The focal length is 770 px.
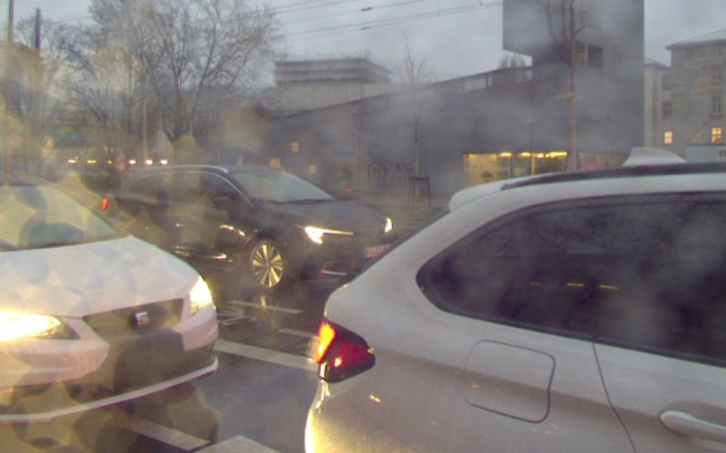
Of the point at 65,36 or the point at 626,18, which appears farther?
the point at 65,36

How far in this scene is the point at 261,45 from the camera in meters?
76.9

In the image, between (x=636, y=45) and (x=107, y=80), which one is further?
(x=107, y=80)

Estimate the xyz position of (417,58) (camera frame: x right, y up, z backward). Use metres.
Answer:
(1.82, 5.50, -25.61)

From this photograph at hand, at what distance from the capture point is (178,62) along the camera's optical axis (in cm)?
6976

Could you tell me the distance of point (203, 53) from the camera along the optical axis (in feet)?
232

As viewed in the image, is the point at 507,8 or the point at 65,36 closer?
the point at 507,8

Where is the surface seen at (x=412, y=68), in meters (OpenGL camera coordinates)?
(1.68, 5.21, -25.77)

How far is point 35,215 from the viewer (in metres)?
6.28

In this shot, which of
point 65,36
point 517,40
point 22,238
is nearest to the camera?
point 22,238

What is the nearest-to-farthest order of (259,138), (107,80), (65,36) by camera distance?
(259,138) < (107,80) < (65,36)

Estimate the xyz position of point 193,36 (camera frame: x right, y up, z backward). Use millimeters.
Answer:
(-15780, 17214, -70164)

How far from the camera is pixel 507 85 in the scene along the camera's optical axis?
44.6 m

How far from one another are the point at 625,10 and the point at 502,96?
31.6 ft

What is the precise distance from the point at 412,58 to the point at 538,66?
2379cm

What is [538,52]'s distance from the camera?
46.3 m

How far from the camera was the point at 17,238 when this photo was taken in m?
6.05

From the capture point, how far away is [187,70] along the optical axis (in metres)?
69.9

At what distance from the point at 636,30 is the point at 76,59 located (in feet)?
161

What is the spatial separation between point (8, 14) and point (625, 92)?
123 ft

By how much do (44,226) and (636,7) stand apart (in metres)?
48.0

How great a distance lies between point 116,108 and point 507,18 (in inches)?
1249

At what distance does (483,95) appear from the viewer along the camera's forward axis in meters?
45.8
